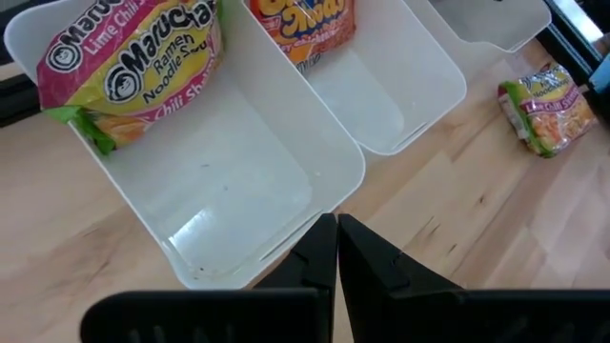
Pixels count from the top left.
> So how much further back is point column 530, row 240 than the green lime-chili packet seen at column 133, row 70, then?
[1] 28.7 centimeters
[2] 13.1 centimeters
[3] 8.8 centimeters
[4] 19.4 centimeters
[4]
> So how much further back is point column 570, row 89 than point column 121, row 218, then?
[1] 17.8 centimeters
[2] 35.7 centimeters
[1]
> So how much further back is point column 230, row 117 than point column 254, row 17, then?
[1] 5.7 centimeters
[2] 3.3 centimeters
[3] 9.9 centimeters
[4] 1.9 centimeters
[1]
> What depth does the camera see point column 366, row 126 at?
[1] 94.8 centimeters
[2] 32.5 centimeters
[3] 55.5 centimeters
[2]
